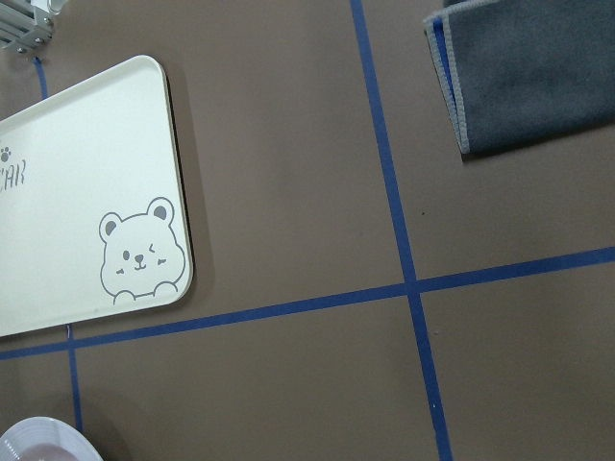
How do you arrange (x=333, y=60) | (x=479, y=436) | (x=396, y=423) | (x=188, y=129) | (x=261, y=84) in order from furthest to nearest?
(x=188, y=129)
(x=261, y=84)
(x=333, y=60)
(x=396, y=423)
(x=479, y=436)

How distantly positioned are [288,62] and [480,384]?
322 millimetres

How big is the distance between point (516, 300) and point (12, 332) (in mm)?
553

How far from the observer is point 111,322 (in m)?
0.48

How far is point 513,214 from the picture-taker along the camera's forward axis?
0.33 meters

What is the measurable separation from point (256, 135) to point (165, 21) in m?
0.18

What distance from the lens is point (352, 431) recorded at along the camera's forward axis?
0.37 meters

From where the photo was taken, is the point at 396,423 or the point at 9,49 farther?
the point at 9,49

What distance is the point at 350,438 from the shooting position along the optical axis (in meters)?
0.37

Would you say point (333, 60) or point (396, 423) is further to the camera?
point (333, 60)

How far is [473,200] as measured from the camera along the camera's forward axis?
0.34m

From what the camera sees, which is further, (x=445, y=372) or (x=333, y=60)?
(x=333, y=60)

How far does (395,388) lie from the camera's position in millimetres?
360

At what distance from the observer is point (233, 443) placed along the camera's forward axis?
1.365 feet

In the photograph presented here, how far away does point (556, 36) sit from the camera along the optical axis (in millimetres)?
320

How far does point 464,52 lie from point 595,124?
108mm

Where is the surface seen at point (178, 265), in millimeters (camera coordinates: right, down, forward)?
(-132, 37, 451)

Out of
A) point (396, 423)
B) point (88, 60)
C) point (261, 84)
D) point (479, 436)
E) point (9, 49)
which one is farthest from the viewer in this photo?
point (9, 49)

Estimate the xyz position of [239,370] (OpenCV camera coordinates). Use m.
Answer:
(-0.065, 0.133, 0.418)

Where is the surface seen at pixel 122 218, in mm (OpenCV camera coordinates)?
(-203, -12, 485)

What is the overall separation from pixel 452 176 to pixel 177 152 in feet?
0.91

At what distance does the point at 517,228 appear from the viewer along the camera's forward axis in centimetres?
33.2

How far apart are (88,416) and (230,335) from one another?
0.21 meters
